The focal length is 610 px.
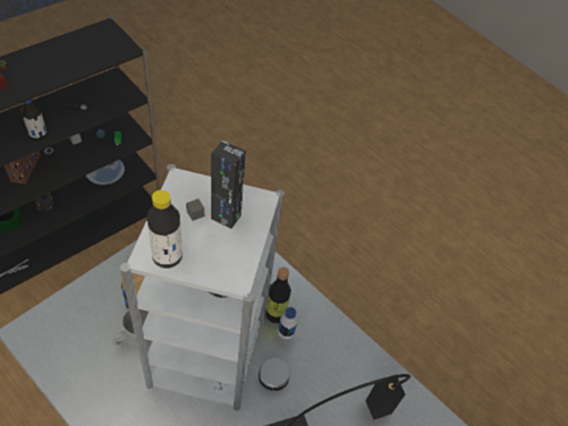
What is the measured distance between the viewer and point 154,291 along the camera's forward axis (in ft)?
4.163

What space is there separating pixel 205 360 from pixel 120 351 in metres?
0.295

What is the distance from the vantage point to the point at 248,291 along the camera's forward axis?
1129mm

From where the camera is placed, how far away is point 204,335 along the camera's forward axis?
1.372 m

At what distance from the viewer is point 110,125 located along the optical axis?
8.545 ft

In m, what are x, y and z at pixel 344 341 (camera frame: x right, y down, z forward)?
(0.171, 0.367, 1.725)

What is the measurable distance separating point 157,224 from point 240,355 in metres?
0.407

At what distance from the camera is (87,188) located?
8.775ft

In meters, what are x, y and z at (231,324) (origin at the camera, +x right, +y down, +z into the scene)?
(-0.106, 0.228, 1.240)

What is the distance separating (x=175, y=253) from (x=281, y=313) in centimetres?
64.8

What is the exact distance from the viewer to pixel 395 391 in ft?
4.903

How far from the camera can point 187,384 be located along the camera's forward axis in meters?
1.589

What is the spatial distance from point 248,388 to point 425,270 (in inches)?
58.82

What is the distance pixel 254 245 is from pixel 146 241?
0.679 feet

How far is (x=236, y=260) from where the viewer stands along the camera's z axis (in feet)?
3.834

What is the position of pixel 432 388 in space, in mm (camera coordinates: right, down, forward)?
(621, 733, 2522)

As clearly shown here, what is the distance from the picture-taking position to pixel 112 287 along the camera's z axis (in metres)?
1.759

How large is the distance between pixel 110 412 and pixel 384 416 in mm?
711
